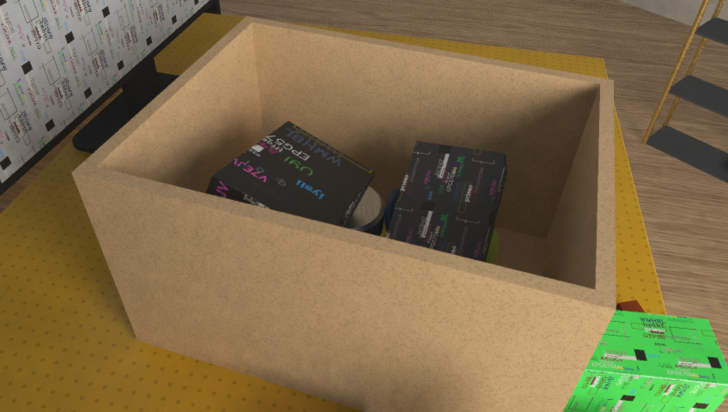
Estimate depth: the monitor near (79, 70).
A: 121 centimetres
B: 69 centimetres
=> B: 69 centimetres
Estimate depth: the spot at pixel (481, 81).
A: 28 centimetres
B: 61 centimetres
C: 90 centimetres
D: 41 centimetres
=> B: 61 centimetres
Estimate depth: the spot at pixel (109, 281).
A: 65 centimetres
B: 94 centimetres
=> A: 65 centimetres
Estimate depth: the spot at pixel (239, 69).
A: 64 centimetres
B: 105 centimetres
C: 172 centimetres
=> A: 64 centimetres
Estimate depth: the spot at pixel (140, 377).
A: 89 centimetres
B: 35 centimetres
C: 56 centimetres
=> C: 56 centimetres
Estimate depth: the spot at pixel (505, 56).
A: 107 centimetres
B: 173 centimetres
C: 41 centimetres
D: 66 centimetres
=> A: 107 centimetres
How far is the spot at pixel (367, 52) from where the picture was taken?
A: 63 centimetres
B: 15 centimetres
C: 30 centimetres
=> A: 63 centimetres
